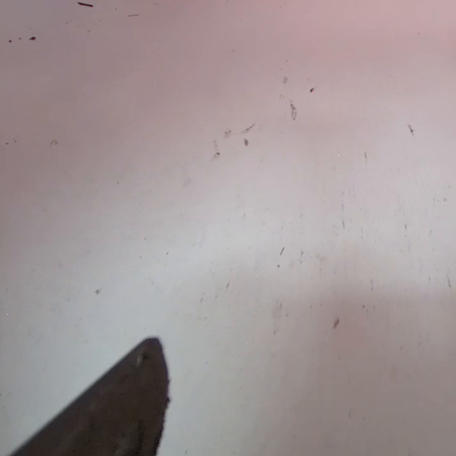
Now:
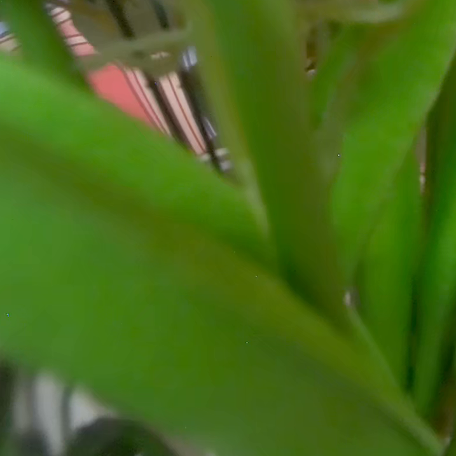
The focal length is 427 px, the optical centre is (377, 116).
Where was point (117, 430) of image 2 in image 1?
moved
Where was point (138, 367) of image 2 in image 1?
moved
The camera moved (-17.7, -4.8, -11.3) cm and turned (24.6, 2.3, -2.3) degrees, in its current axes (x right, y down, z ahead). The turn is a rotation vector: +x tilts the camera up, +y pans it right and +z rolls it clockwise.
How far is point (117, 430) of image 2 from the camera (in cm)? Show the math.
In image 1: it moved, so can't triangulate
Estimated depth ≈ 7.3 cm
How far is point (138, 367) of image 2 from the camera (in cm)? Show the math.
In image 1: it moved, so can't triangulate
Estimated depth ≈ 5.7 cm
